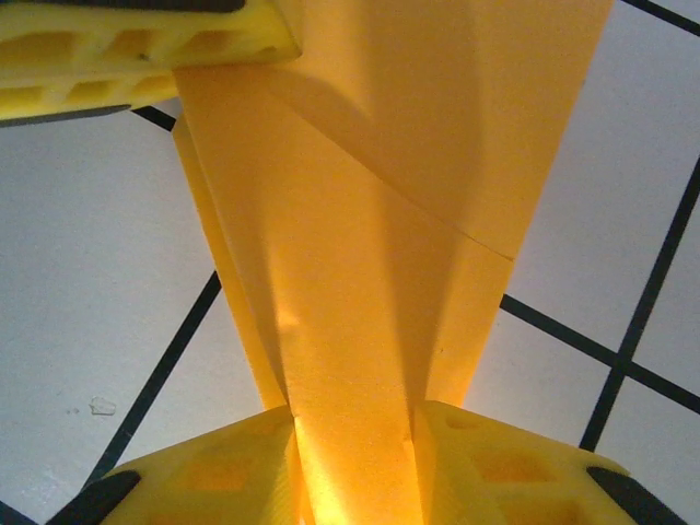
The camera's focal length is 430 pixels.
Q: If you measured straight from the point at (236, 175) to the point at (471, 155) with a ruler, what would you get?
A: About 6.0 cm.
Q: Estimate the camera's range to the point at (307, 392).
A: About 9.9 cm.
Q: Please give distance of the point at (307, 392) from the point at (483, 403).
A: About 4.3 cm.
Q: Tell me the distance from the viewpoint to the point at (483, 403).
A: About 10.6 cm.
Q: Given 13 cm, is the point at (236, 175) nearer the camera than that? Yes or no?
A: Yes.
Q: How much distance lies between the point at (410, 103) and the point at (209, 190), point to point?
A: About 5.7 cm.
